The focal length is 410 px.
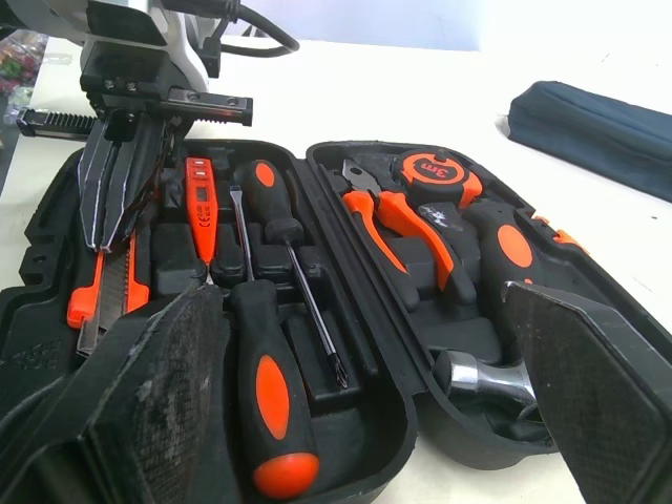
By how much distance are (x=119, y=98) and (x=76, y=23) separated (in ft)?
0.130

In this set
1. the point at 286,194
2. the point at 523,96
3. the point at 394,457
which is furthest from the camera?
the point at 523,96

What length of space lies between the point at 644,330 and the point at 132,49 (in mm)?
296

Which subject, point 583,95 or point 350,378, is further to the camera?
point 583,95

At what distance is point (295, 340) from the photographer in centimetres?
17.5

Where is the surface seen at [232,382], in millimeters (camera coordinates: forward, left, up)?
(151, 38, -48)

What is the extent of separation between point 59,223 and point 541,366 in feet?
0.693

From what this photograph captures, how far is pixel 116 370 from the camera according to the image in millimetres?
58

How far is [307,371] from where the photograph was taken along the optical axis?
0.163 meters

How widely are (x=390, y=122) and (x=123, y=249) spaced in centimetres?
33.7

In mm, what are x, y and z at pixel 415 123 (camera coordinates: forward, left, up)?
(464, -88, 145)

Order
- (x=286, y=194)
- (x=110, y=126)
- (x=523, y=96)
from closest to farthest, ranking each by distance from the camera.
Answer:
(x=110, y=126), (x=286, y=194), (x=523, y=96)

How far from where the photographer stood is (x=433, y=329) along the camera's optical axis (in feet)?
0.631

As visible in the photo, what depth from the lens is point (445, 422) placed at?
0.492 feet

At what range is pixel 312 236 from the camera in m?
0.223

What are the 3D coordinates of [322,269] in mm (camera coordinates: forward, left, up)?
(202, 7, -9)

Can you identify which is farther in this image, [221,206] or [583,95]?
[583,95]

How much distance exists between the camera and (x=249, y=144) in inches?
11.12

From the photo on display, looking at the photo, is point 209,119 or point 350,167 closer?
point 209,119

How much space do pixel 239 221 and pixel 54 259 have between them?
8.6 centimetres

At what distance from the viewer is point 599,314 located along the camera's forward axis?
0.071m

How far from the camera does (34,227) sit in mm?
187

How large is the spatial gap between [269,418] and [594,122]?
44.5cm
